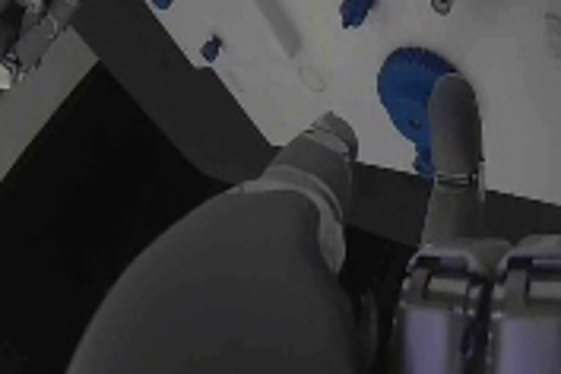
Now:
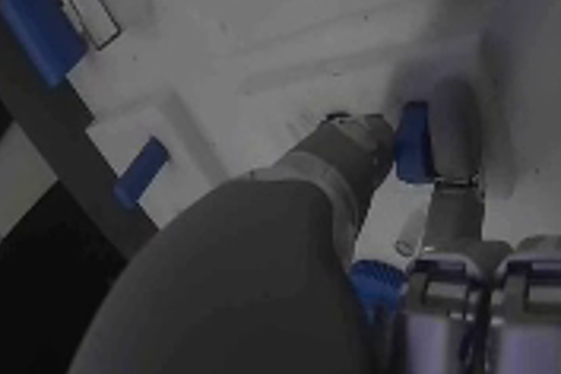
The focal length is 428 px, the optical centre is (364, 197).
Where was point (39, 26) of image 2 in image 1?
out of view
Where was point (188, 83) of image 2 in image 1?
out of view
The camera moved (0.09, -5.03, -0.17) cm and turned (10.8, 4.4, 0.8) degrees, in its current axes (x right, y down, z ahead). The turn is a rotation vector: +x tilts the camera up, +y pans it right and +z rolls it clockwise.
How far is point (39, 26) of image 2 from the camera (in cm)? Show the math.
In image 1: out of view, so can't triangulate
Depth by eye ≈ 21.3 cm
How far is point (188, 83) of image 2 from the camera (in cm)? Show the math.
In image 1: out of view, so can't triangulate
Depth by eye ≈ 21.4 cm
